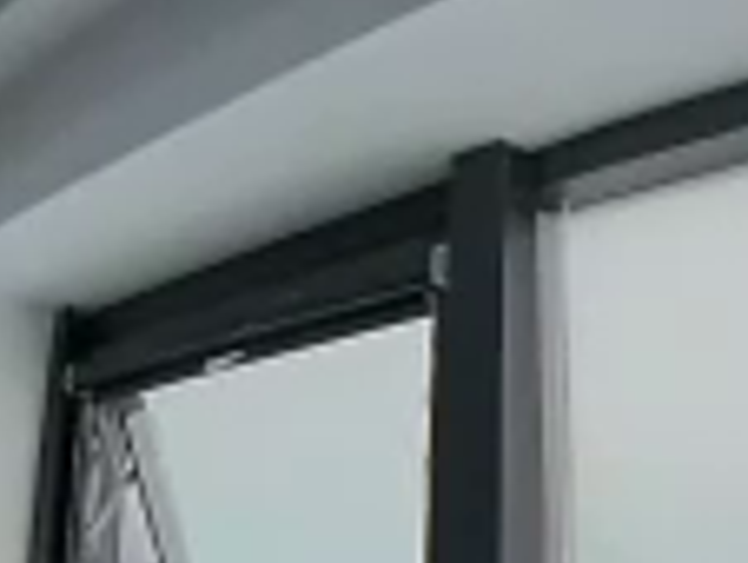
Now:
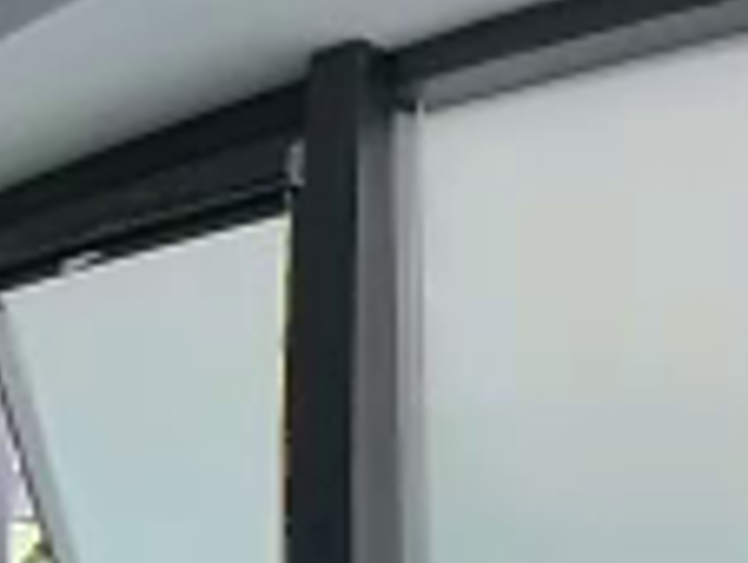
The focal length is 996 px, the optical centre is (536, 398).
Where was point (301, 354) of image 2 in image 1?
[444, 452]
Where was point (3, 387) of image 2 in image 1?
[142, 484]
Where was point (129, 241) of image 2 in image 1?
[273, 341]
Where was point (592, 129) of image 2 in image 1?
[734, 224]
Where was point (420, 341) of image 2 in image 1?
[562, 440]
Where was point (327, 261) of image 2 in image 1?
[471, 360]
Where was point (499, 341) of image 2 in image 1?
[644, 440]
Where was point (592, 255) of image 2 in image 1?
[738, 351]
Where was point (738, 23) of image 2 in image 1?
out of view
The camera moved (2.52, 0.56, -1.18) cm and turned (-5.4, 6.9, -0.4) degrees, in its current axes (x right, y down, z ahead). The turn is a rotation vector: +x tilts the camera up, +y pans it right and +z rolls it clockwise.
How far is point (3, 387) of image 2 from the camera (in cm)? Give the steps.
Match in image 1: (142, 484)
Lens distortion: too large to triangulate
Depth by eye ≈ 150.3 cm
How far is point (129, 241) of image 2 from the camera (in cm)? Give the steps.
Match in image 1: (273, 341)
Lens distortion: too large to triangulate
Depth by eye ≈ 122.7 cm
